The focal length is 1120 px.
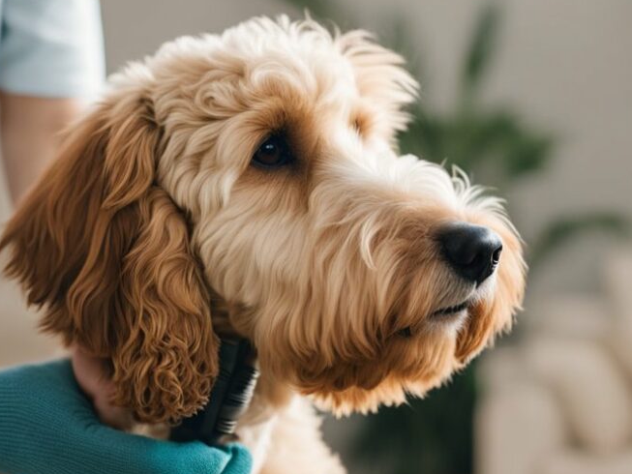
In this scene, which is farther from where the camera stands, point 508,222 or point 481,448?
point 481,448

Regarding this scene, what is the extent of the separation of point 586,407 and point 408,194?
2.67 meters

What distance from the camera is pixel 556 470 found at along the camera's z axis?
3.61 m

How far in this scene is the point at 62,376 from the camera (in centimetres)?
115

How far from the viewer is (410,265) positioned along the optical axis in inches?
42.6

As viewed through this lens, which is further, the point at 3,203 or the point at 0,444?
the point at 3,203

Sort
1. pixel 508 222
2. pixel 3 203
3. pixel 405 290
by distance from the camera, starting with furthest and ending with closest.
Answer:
pixel 3 203
pixel 508 222
pixel 405 290

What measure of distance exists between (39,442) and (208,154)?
1.08ft

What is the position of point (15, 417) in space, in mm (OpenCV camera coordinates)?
(-288, 174, 1100)

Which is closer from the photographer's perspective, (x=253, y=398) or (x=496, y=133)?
(x=253, y=398)

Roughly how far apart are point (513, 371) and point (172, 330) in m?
2.96

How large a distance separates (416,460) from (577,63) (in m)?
2.05

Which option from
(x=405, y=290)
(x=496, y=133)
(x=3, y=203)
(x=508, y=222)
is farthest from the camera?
(x=496, y=133)

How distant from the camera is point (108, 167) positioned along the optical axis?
1.14m

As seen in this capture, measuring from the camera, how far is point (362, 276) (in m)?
1.10

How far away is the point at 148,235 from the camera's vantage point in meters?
1.13

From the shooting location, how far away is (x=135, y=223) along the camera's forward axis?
3.76 feet

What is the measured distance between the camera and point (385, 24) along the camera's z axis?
516 centimetres

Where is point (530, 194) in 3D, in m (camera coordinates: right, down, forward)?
(1.01, -0.20, 5.21)

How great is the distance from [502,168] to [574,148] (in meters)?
0.70

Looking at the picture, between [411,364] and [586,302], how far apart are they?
3531 millimetres

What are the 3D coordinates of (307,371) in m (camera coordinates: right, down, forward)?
(-0.01, 0.14, 1.13)

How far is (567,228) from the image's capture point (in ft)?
15.9
